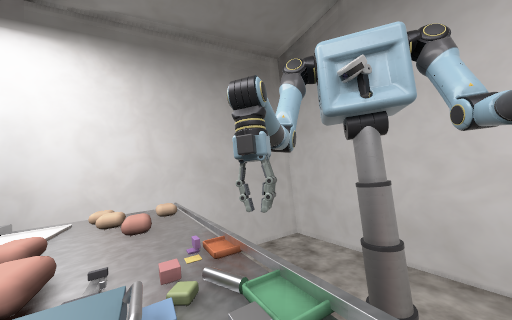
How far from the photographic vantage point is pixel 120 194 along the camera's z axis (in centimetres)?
241.4

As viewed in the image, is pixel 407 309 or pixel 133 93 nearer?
pixel 407 309

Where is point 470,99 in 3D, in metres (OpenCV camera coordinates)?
(0.572, -0.161, 0.536)

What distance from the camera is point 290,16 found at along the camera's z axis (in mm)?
2814

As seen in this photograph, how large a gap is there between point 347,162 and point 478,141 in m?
1.20

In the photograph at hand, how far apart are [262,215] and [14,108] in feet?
10.53

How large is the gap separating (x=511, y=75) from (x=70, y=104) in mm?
4026

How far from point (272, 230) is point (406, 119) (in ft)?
7.92

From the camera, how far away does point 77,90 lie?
2330mm

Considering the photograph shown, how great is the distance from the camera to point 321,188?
3.05 metres

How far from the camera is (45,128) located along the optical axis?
216.2cm

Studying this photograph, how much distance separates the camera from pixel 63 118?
88.27 inches

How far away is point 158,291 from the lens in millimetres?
496

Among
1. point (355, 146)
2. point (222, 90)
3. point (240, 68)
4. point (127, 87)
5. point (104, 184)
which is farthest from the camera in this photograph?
point (240, 68)

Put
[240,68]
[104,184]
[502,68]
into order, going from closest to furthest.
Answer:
1. [502,68]
2. [104,184]
3. [240,68]

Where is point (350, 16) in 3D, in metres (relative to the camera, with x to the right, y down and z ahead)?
(1.169, -1.776, 2.489)

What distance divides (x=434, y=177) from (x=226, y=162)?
2449mm

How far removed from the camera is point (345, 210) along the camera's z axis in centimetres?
270.1

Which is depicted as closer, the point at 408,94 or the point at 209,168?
the point at 408,94

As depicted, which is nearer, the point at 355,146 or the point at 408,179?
the point at 355,146

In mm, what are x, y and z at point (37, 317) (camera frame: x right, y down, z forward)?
(-341, 245, 314)

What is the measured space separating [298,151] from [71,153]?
3039mm

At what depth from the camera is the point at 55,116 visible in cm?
221.2
